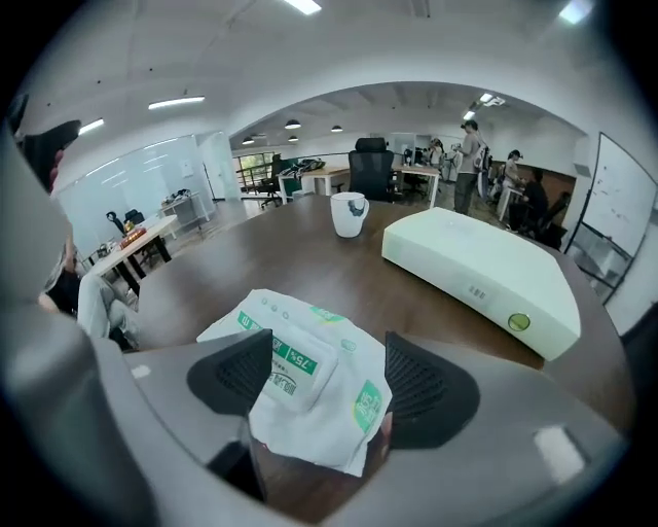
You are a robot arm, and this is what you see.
Operator: Estimate the real-world distance between the pack at pixel (298, 381) and the spot at pixel (205, 279). [m]
(Use can't see it if it's out of view.)
Robot: 0.299 m
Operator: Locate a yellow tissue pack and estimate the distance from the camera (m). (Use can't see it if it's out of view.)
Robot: can't see it
Operator: Report the depth value at the spot at pixel (290, 132). [m]
Robot: 4.360 m
Operator: How far is the spot at pixel (292, 245) to the spot at pixel (258, 237) (m)?
Robot: 0.130 m
